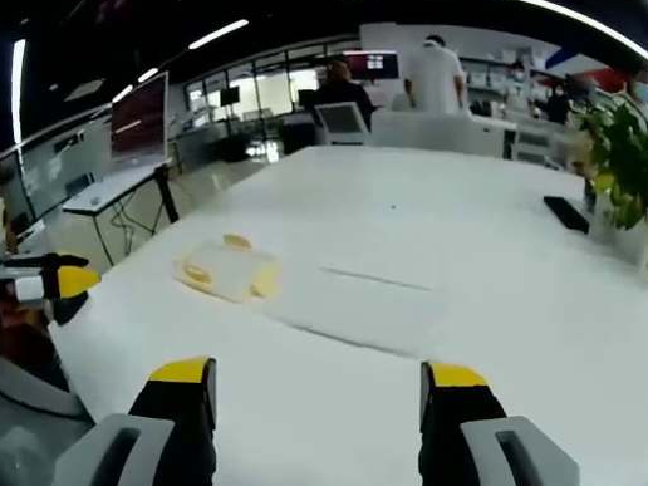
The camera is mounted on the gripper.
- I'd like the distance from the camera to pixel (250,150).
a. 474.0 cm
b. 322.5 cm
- a
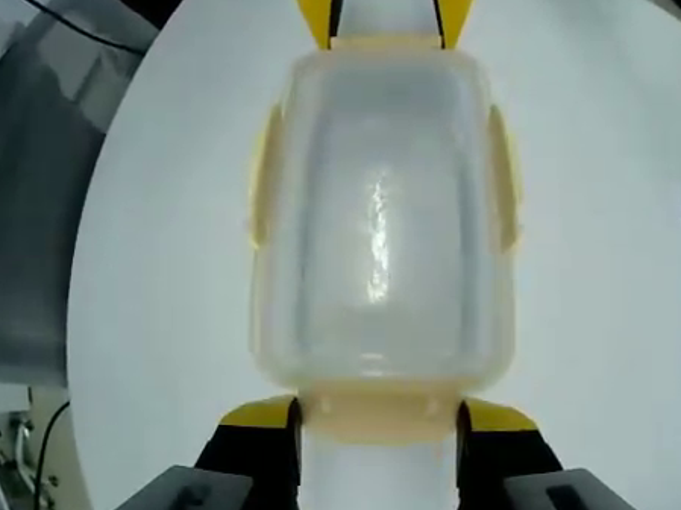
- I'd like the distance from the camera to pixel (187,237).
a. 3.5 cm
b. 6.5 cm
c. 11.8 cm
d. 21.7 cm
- d
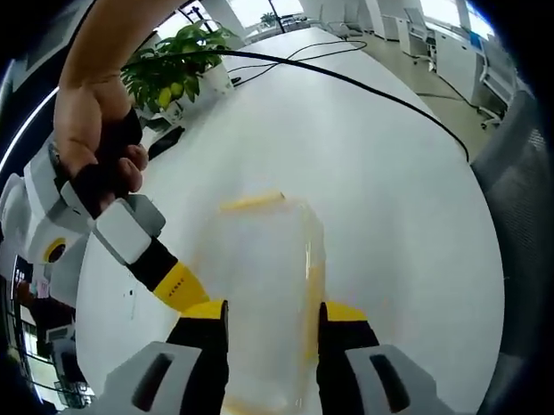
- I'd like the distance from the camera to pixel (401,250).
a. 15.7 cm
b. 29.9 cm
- a
